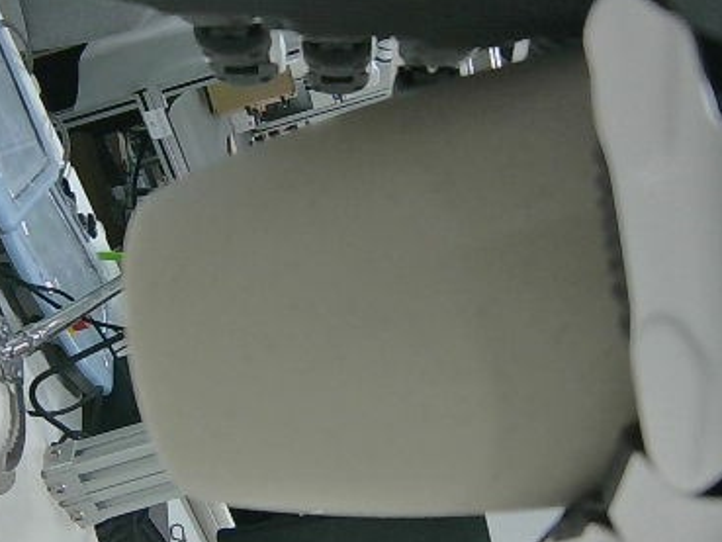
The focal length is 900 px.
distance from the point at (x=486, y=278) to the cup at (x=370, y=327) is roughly 0.6 inches
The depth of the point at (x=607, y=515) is 4.0 inches.
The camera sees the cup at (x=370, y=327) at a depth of 4.2 inches.
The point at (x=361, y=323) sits 4.3 inches from the camera.
